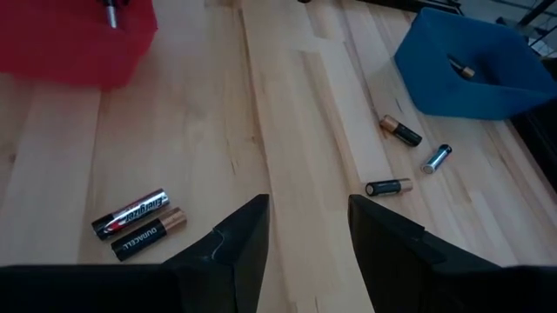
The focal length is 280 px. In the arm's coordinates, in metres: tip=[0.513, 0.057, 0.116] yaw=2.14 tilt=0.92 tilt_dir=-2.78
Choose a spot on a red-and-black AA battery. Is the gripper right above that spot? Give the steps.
Red-and-black AA battery: pixel (109, 225)
Where the gripper would land: (251, 263)
Error right in the image ≈ -0.100 m
Error up in the image ≈ 0.016 m
Image right, in the arm's axes = (cos(yaw), sin(yaw)) = (cos(2.14), sin(2.14)) = (-0.539, 0.842)
Image up, in the arm's axes = (-sin(yaw), cos(yaw)) = (-0.842, -0.539)
Move = error right * image right + error up * image up = -0.100 * (-0.539, 0.842) + 0.016 * (-0.842, -0.539) = (0.040, -0.093) m
Goal = tip + move = (0.513, 0.057) + (0.040, -0.093) = (0.553, -0.036) m
Length of the move = sqrt(0.040^2 + (-0.093)^2) = 0.101 m
Lined up (within 0.02 m)? 0.101 >= 0.02, so no
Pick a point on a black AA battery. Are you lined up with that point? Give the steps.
Black AA battery: pixel (387, 187)
Where the gripper would land: (251, 263)
Error right in the image ≈ 0.126 m
Error up in the image ≈ 0.075 m
Image right, in the arm's axes = (cos(yaw), sin(yaw)) = (cos(2.14), sin(2.14)) = (-0.539, 0.842)
Image up, in the arm's axes = (-sin(yaw), cos(yaw)) = (-0.842, -0.539)
Move = error right * image right + error up * image up = 0.126 * (-0.539, 0.842) + 0.075 * (-0.842, -0.539) = (-0.131, 0.066) m
Goal = tip + move = (0.513, 0.057) + (-0.131, 0.066) = (0.382, 0.123) m
Length of the move = sqrt((-0.131)^2 + 0.066^2) = 0.147 m
Lined up (within 0.02 m)? 0.147 >= 0.02, so no
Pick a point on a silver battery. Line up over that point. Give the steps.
Silver battery: pixel (432, 164)
Where the gripper would land: (251, 263)
Error right in the image ≈ 0.191 m
Error up in the image ≈ 0.111 m
Image right, in the arm's axes = (cos(yaw), sin(yaw)) = (cos(2.14), sin(2.14)) = (-0.539, 0.842)
Image up, in the arm's axes = (-sin(yaw), cos(yaw)) = (-0.842, -0.539)
Move = error right * image right + error up * image up = 0.191 * (-0.539, 0.842) + 0.111 * (-0.842, -0.539) = (-0.196, 0.101) m
Goal = tip + move = (0.513, 0.057) + (-0.196, 0.101) = (0.317, 0.158) m
Length of the move = sqrt((-0.196)^2 + 0.101^2) = 0.220 m
Lined up before the move (within 0.02 m)? 0.220 >= 0.02, so no
